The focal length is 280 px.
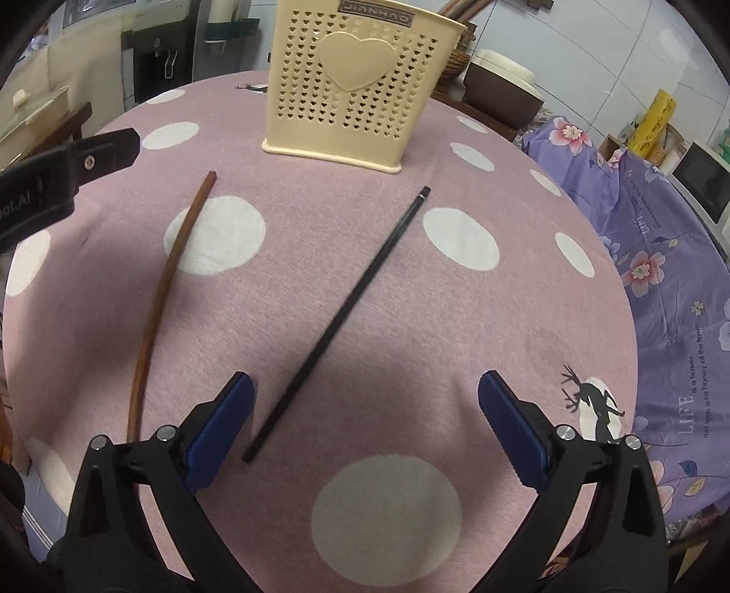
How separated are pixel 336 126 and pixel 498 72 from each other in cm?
60.8

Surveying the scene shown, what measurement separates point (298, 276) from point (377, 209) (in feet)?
0.290

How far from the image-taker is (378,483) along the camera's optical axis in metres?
0.103

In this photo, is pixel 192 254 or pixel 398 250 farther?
pixel 398 250

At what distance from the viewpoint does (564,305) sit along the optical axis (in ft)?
0.678

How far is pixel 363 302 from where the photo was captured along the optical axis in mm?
155

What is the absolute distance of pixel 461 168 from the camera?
0.298 m

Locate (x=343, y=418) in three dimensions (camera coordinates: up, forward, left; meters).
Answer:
(-0.056, 0.117, 0.010)

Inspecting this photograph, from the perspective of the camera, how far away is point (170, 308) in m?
0.122

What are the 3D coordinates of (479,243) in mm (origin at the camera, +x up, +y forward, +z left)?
(42, 217, -94)

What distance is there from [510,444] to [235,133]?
1.067 feet

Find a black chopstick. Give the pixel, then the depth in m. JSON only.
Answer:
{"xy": [342, 315], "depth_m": 0.145}

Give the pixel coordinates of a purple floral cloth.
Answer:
(675, 274)

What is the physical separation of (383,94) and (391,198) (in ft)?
0.291

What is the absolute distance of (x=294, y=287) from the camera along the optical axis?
14.9 centimetres

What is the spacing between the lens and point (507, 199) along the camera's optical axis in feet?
0.941

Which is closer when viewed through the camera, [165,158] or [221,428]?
[221,428]

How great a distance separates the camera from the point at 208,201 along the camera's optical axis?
0.170 m

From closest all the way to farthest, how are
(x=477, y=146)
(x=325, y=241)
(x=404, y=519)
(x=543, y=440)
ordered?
(x=543, y=440)
(x=404, y=519)
(x=325, y=241)
(x=477, y=146)
